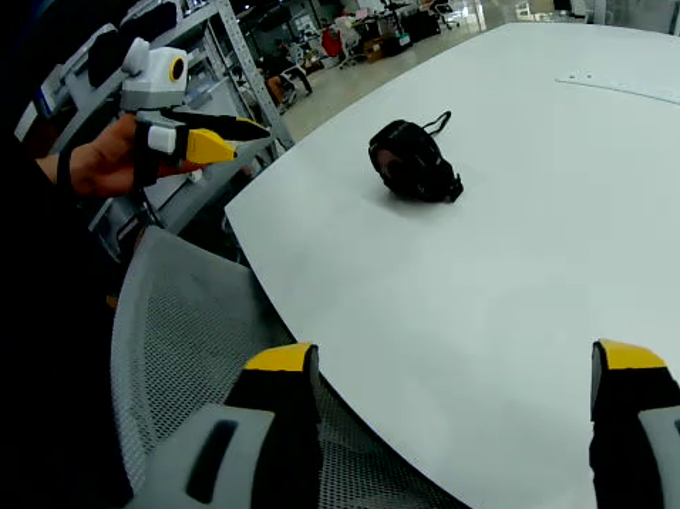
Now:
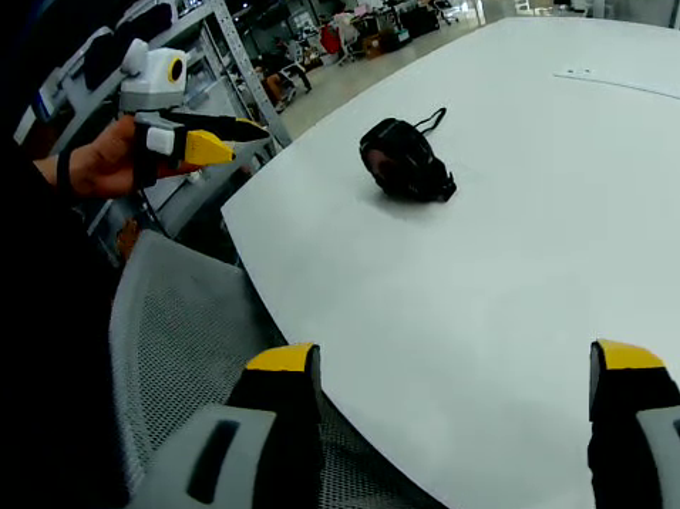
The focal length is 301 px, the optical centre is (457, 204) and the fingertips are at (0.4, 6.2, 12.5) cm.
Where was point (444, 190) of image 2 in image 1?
[451, 191]
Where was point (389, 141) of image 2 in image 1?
[398, 142]
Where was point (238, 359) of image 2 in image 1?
[243, 357]
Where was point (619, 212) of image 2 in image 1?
[620, 213]
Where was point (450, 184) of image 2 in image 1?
[457, 184]
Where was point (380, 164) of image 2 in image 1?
[389, 164]
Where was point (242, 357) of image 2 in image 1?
[246, 356]
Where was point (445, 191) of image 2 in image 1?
[452, 191]
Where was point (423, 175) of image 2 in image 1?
[430, 176]
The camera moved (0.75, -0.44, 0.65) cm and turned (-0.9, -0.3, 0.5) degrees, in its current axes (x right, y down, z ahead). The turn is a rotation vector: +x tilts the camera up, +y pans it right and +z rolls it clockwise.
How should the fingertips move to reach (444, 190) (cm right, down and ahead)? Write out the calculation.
In image 1: (451, 191)
Lens distortion: small
Without the rotation = (451, 191) rotated by (0.9, 0.3, -0.5) degrees = (452, 186)
Shift in x = 452 − 444 = 8 px, too small to triangulate
Depth by eye ≈ 32.0 cm
Right of the camera = (x − centre x) × depth ÷ focal length = (444 − 457) × 32.0 ÷ 301 = -1.4 cm
Down from the camera = (y − centre y) × depth ÷ focal length = (190 − 204) × 32.0 ÷ 301 = -1.5 cm
Offset = (right, down, depth) − fingertips = (-1.4, -1.5, 32.0) − (0.4, 6.2, 12.5) = (-1.8, -7.7, 19.5) cm
Between the fingers? no
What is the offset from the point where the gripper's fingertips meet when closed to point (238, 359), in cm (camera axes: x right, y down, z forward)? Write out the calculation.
In image 1: (243, 357)
Lens distortion: too large to triangulate
Depth by eye ≈ 20.0 cm
Right of the camera ≈ -20.7 cm
Down from the camera ≈ 14.6 cm
Offset = (right, down, depth) − fingertips = (-20.7, 14.6, 20.0) − (0.4, 6.2, 12.5) = (-21.1, 8.4, 7.5) cm
Between the fingers? no
